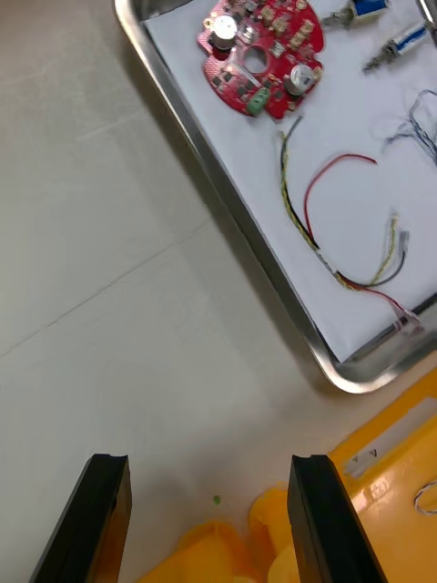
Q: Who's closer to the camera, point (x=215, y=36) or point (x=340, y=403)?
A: point (x=215, y=36)
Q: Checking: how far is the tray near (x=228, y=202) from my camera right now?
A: 269mm
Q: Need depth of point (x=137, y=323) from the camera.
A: 268mm
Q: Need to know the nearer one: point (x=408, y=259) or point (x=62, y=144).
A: point (x=62, y=144)
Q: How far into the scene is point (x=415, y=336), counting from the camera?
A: 307mm
